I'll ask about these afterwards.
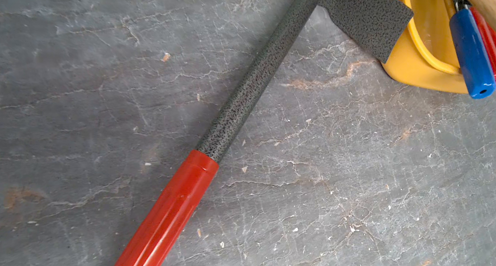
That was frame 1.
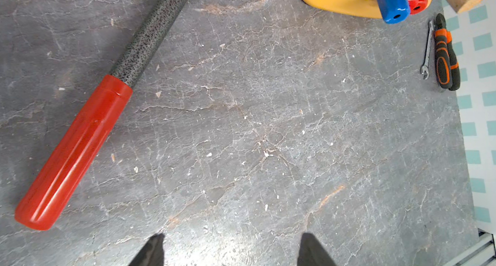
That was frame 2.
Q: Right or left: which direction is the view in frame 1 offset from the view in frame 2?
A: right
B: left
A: B: left
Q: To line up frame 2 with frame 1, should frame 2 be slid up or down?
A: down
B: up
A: A: down
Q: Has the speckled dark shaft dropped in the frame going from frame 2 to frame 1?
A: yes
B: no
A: A: yes
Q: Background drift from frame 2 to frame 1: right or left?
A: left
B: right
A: B: right
